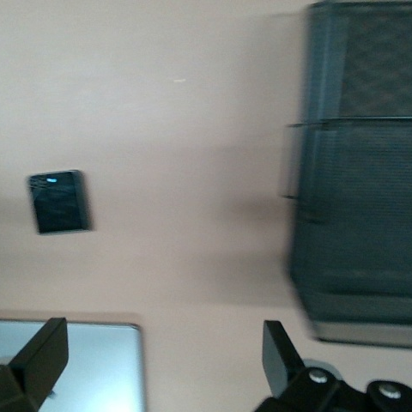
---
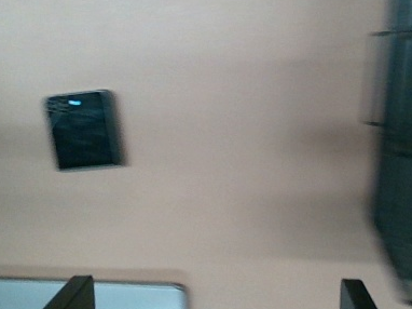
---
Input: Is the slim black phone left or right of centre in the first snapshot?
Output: left
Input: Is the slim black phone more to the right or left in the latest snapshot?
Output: left
